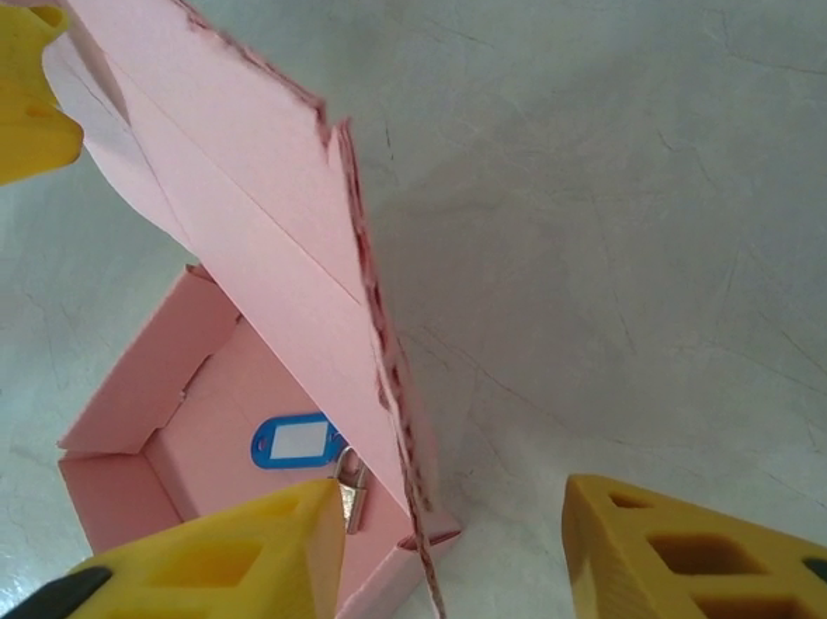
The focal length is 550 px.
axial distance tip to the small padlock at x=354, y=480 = 10 centimeters
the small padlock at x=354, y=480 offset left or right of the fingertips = left 4 centimeters
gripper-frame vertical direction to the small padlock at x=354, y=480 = down
